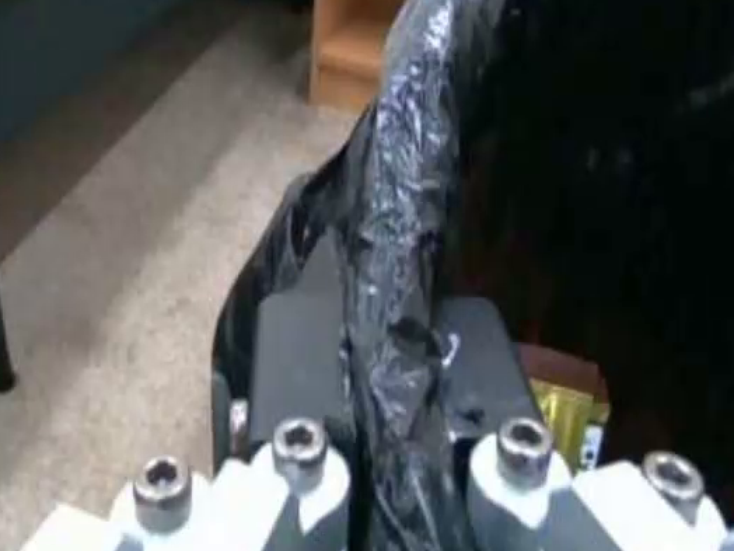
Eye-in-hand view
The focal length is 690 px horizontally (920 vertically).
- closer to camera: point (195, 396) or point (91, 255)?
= point (195, 396)
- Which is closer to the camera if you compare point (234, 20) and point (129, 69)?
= point (129, 69)
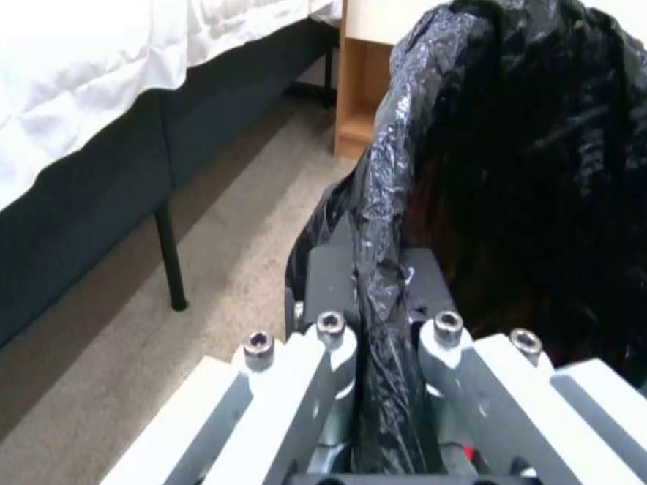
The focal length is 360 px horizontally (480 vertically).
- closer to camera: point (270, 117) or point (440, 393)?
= point (440, 393)
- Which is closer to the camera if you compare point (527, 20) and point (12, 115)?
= point (527, 20)
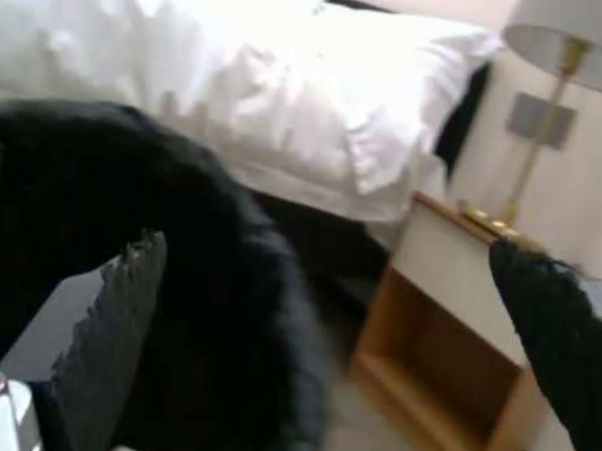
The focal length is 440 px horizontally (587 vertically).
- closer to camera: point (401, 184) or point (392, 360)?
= point (401, 184)
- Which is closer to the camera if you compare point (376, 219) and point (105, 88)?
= point (105, 88)
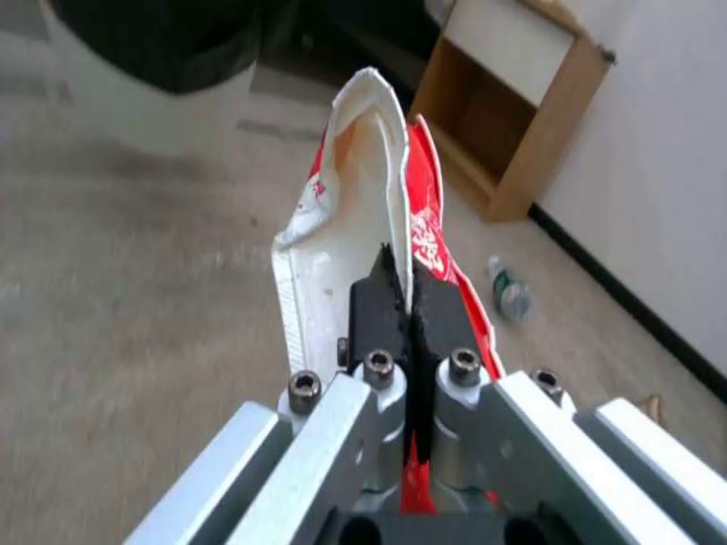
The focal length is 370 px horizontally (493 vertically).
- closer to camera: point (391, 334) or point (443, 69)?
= point (391, 334)
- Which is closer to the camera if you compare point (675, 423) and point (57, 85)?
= point (57, 85)
